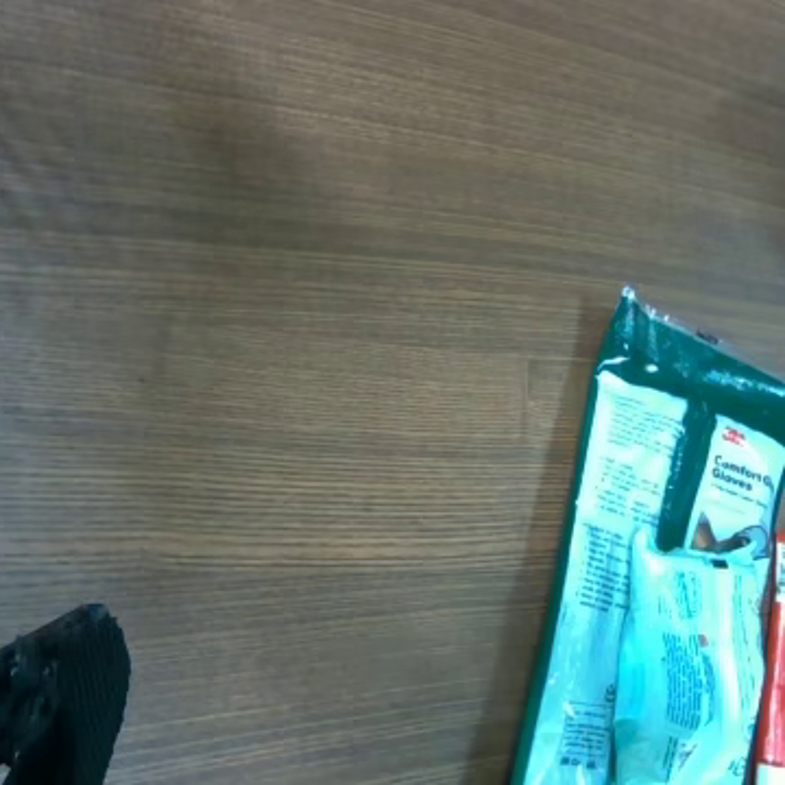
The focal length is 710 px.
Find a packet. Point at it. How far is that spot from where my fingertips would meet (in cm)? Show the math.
Where the fingertips would meet: pixel (489, 645), depth ≈ 9.5 cm
Packet: pixel (694, 650), depth ≈ 31.0 cm
Ahead = object depth - fingertip depth = 31.0 - 9.5 = 21.5 cm
Right of the fingertips ≈ 8.8 cm
Down from the fingertips ≈ 7.9 cm
Straight-line distance = sqrt(ahead^2 + right^2 + down^2) = sqrt(21.5^2 + 8.8^2 + 7.9^2) = 24.5 cm
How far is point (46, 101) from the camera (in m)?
0.281
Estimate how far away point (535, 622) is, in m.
0.334
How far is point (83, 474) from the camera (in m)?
0.267
